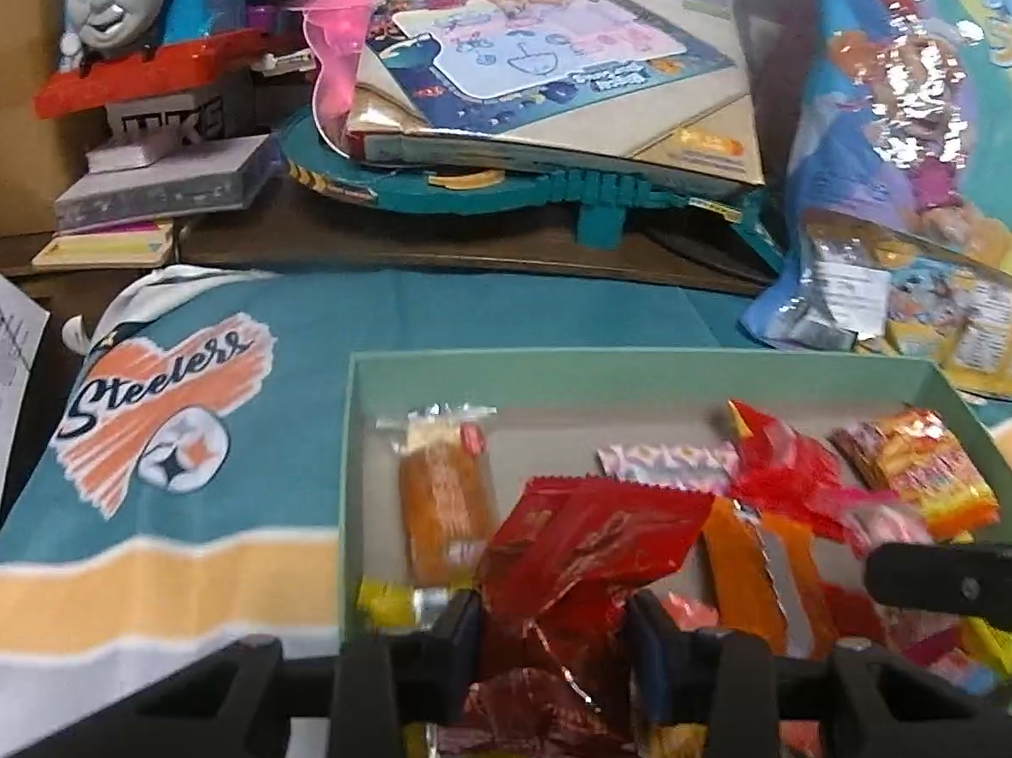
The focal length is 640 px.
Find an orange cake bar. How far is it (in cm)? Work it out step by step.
Pixel: (446, 504)
Opposite edges: (400, 500), (493, 496)
Span in pixels = √((493 - 400)² + (500 - 496)²) = 93 px
Actual span ≈ 4.2 cm
Depth = focal length · actual span / span in pixels = 640 · 4.2 / 93 = 28.9 cm
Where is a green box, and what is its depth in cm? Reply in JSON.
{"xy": [628, 358], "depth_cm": 33.9}
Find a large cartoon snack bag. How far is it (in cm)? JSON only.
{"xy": [961, 142], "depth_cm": 37.7}
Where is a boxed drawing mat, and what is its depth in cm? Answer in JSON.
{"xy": [544, 64], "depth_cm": 40.8}
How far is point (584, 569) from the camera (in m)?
0.151
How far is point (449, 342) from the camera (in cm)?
41.0
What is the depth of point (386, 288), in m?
0.443
